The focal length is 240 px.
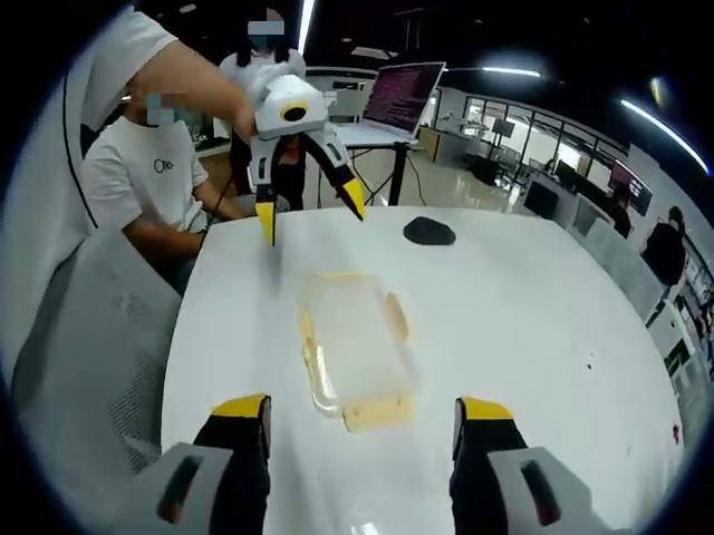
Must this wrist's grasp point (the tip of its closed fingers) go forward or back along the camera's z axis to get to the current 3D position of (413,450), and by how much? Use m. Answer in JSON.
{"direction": "forward", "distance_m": 0.044}

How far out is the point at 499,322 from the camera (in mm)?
294

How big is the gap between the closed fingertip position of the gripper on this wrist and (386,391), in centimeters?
10.4

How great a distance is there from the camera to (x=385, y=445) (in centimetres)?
17.6

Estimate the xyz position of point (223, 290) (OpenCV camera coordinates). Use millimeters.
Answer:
(-191, 8, 295)

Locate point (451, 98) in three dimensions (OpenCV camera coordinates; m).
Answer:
(2.164, -4.340, 3.857)

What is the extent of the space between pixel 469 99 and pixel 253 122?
607.0 cm

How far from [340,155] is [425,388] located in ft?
0.903

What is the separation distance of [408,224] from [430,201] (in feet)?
8.054

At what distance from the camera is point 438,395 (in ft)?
0.705

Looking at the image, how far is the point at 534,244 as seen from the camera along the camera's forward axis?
505 millimetres

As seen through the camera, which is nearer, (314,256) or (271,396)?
(271,396)

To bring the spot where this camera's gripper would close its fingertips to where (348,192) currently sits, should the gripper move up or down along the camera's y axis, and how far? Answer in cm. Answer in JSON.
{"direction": "up", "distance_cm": 15.8}

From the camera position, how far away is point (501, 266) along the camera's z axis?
399 millimetres

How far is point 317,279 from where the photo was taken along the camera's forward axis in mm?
327

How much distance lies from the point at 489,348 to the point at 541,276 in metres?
0.282

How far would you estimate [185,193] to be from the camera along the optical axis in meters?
0.554

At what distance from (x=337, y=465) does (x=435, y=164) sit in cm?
505.7

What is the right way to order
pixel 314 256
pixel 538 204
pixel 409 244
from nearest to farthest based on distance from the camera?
1. pixel 314 256
2. pixel 409 244
3. pixel 538 204

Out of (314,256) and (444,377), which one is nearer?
(444,377)

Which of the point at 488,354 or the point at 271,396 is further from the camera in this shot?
the point at 488,354

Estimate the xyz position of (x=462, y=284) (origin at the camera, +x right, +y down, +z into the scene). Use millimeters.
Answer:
(165, 1, 346)

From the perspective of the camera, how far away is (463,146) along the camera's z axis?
3.860 meters

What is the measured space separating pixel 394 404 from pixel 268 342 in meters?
0.150

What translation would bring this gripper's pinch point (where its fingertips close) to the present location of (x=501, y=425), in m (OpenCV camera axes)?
(0.047, 0.002, -0.058)

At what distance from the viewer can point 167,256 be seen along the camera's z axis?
0.473m

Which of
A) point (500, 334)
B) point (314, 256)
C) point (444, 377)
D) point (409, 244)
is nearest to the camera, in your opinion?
point (444, 377)
